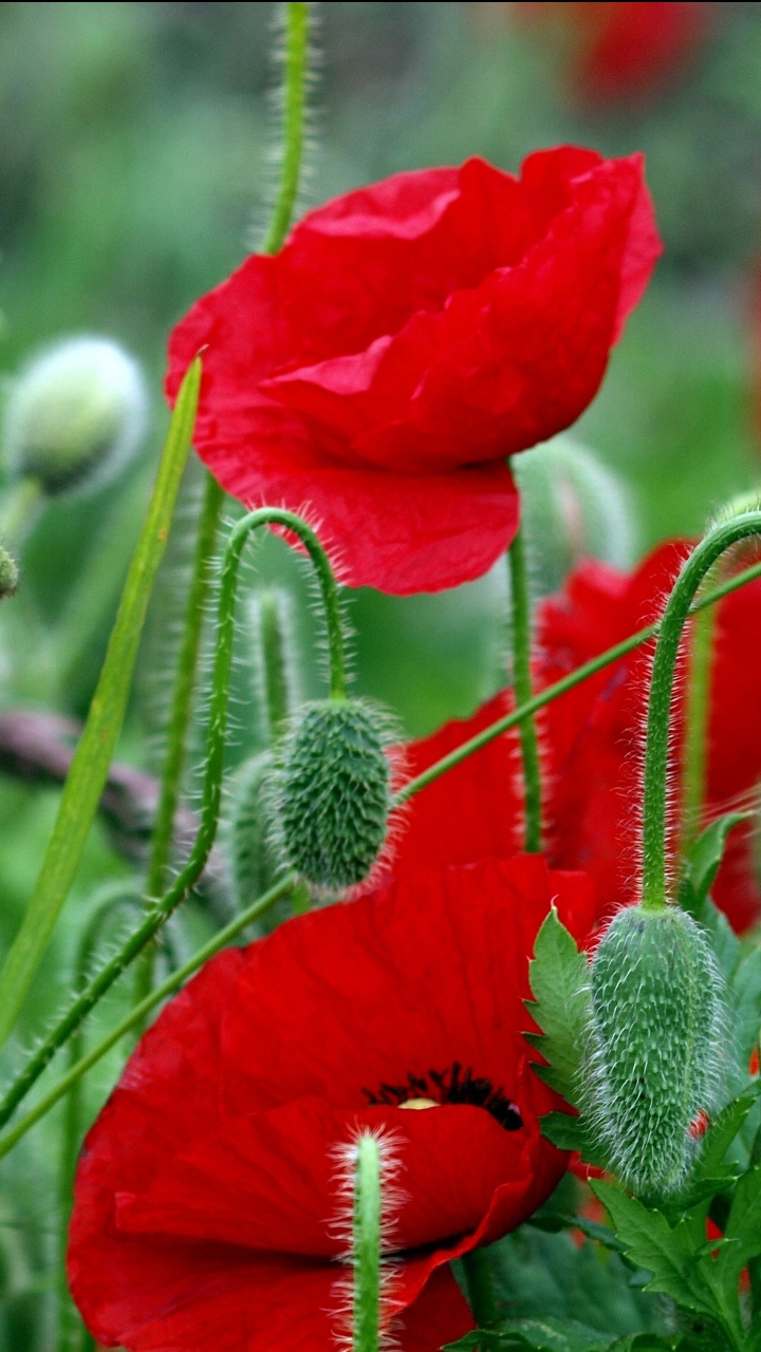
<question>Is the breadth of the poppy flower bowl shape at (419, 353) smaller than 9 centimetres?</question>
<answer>yes</answer>
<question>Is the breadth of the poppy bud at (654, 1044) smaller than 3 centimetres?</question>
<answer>yes</answer>
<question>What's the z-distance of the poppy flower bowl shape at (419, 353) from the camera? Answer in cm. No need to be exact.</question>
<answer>33 centimetres</answer>
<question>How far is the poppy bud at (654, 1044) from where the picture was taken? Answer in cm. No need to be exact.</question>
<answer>29 centimetres</answer>
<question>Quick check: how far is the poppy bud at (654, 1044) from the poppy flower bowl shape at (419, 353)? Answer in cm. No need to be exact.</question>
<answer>8 centimetres</answer>
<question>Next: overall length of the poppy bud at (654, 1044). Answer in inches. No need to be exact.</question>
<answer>1 inch</answer>
